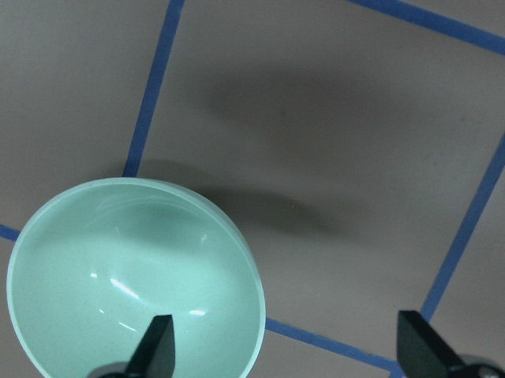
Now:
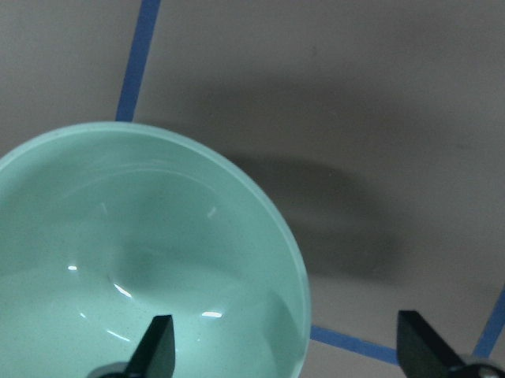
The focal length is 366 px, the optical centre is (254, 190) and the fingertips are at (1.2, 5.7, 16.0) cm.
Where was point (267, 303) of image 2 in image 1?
[237, 306]
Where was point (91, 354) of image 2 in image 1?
[106, 340]
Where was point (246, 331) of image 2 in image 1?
[222, 324]
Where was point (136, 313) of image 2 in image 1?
[140, 308]
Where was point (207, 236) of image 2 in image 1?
[196, 252]
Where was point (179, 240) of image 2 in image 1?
[174, 253]
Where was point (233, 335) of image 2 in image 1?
[212, 330]
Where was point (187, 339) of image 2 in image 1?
[178, 330]
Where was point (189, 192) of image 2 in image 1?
[183, 218]
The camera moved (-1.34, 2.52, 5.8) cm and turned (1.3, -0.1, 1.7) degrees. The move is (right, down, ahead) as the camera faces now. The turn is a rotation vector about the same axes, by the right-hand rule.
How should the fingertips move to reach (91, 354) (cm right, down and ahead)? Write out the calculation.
Match in image 1: (106, 340)
Lens distortion: small
Corrected for the turn = (106, 340) rotated by (-1.3, 0.1, -1.7) degrees = (110, 354)
Disparity in x = 110 - 91 = 19 px
Pixels from centre = 110 - 254 = -144 px
Depth = (focal length * move right - pixels from centre * move ahead) / disparity = (366 * (-1.34) - (-144) * 5.8) / 19 = (-490.44 - (-835.2)) / 19 = 344.76 / 19 = 18.1 cm
Right of the camera = (x - centre x) * depth / focal length = (91 - 254) * 18.1 / 366 = -8.1 cm
Down from the camera = (y - centre y) * depth / focal length = (354 - 190) * 18.1 / 366 = 8.1 cm
Offset = (right, down, depth) - fingertips = (-8.1, 8.1, 18.1) - (1.2, 5.7, 16.0) = (-9.3, 2.4, 2.1) cm
Between the fingers? no
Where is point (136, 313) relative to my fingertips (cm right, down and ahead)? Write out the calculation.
Match in image 1: (140, 308)
Lens distortion: small
Corrected for the turn = (140, 308) rotated by (-1.3, 0.1, -1.7) degrees = (144, 321)
Disparity in x = 144 - 136 = 8 px, too small to triangulate
Depth by eye ≈ 20.1 cm
Right of the camera = (x - centre x) * depth / focal length = (136 - 254) * 20.1 / 366 = -6.5 cm
Down from the camera = (y - centre y) * depth / focal length = (313 - 190) * 20.1 / 366 = 6.8 cm
Offset = (right, down, depth) - fingertips = (-6.5, 6.8, 20.1) - (1.2, 5.7, 16.0) = (-7.7, 1.1, 4.1) cm
Between the fingers? no
